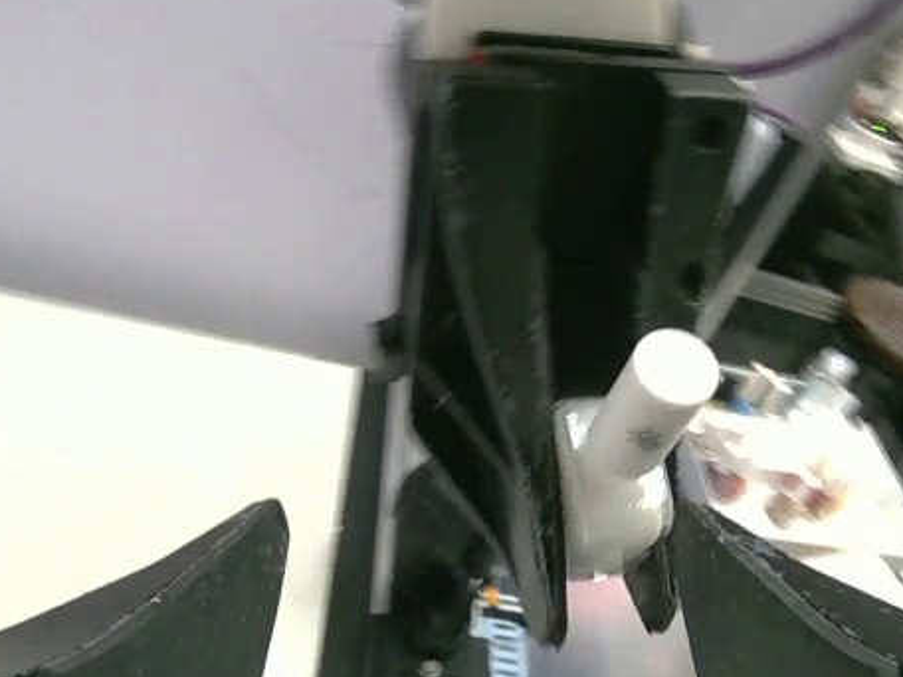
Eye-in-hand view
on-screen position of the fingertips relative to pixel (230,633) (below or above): above
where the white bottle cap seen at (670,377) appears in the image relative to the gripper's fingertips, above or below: above
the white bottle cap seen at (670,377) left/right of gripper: right
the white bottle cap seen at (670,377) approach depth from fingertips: 0.5 inches
